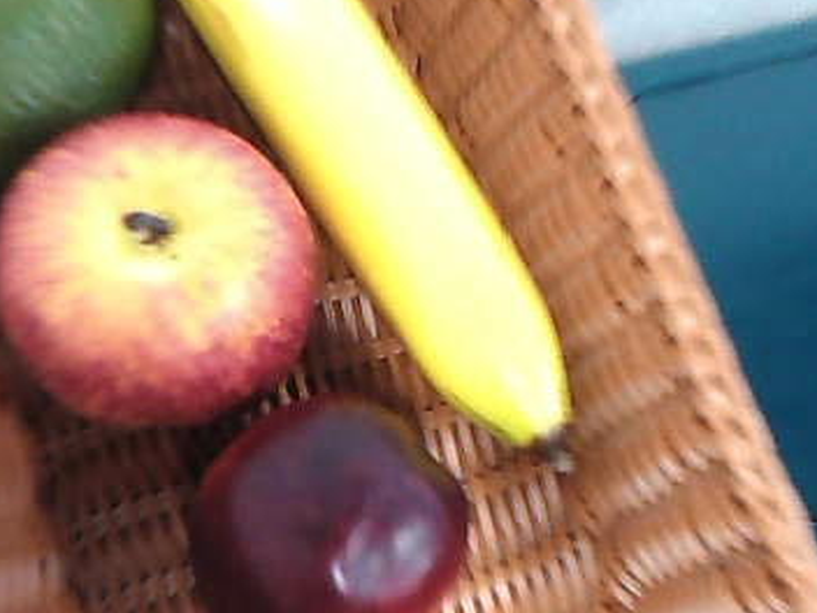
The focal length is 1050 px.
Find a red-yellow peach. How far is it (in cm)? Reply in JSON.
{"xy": [154, 268], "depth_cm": 22.0}
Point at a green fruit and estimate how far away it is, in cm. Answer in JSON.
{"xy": [12, 42], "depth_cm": 24.3}
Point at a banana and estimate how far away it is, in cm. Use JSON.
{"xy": [346, 152], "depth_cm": 25.7}
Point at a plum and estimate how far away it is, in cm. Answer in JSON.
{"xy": [328, 537], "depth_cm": 22.2}
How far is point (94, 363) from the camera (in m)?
0.221
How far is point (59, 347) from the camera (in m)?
0.220
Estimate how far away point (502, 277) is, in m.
0.258
